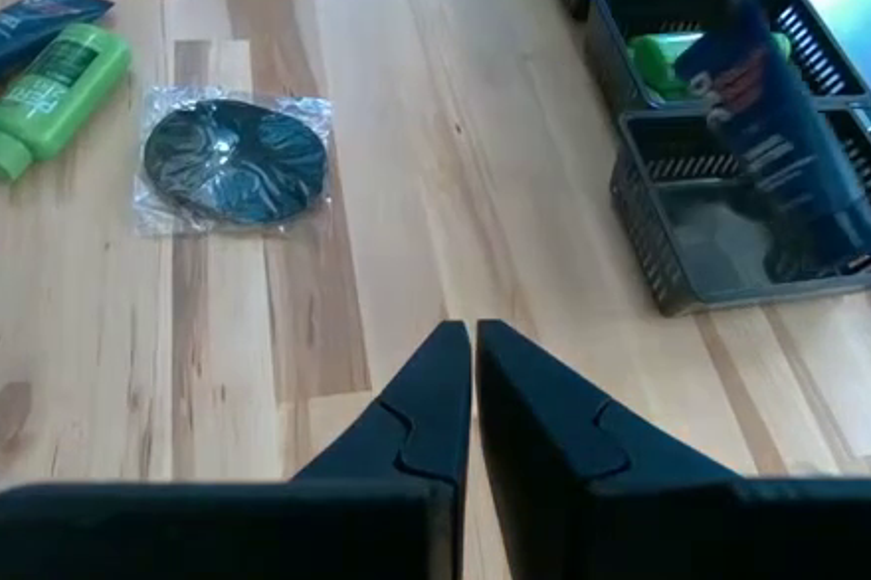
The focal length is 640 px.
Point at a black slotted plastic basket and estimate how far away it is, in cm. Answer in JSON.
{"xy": [719, 262], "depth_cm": 36.8}
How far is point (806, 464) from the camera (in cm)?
31.4
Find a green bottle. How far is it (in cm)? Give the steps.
Location: (46, 103)
Edge pixels: (20, 77), (78, 128)
Span in the image = √((78 − 20)² + (128 − 77)²) = 77 px
True span ≈ 3.9 cm
Depth = focal length × true span / span in the image = 640 × 3.9 / 77 = 32.4 cm
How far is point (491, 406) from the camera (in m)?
0.089
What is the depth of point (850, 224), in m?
0.226
